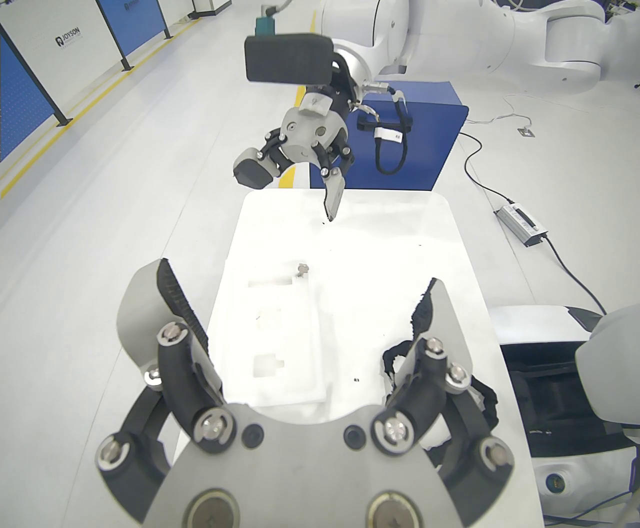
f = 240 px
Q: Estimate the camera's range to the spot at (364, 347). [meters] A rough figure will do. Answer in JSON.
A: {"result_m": 0.5}
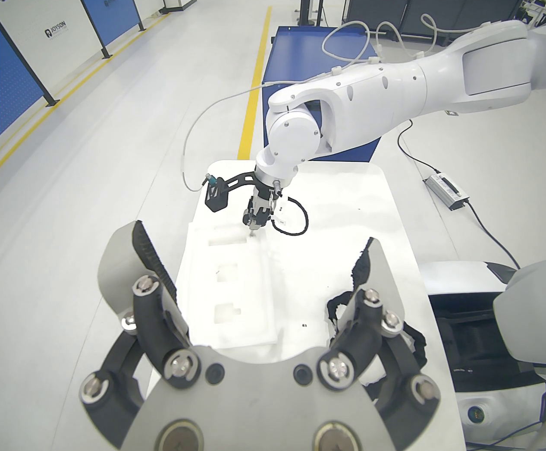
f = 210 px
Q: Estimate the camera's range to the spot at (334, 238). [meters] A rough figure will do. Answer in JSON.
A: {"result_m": 0.6}
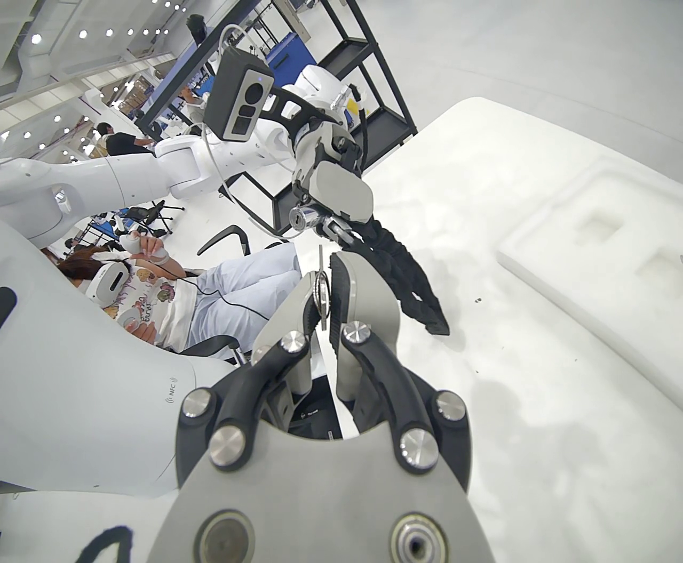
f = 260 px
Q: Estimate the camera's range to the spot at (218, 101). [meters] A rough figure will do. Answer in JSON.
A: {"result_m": 0.2}
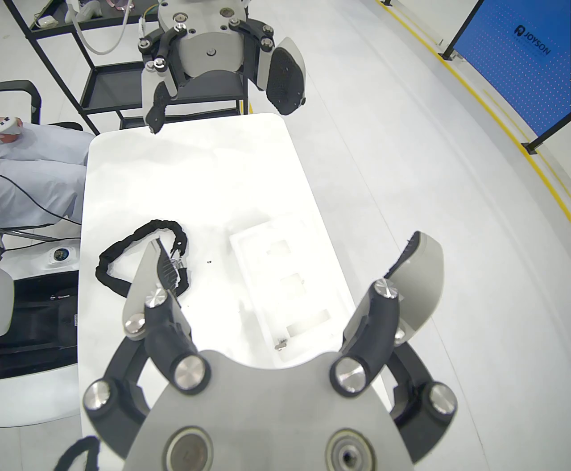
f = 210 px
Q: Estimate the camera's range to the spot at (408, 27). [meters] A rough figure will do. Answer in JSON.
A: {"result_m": 2.7}
